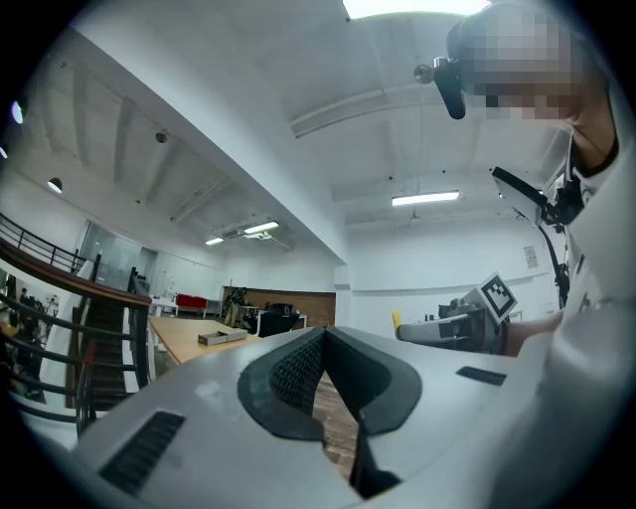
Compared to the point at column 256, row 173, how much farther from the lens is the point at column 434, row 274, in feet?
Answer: ~5.7 ft
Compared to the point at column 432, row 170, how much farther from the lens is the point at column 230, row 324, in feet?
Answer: ~6.2 ft
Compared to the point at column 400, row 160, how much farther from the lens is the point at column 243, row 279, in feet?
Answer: ~10.6 ft
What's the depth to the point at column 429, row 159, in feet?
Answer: ~6.6 ft
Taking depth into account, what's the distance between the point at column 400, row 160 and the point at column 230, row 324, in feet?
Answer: ~19.9 ft
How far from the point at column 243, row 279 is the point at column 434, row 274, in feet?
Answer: ~20.1 ft
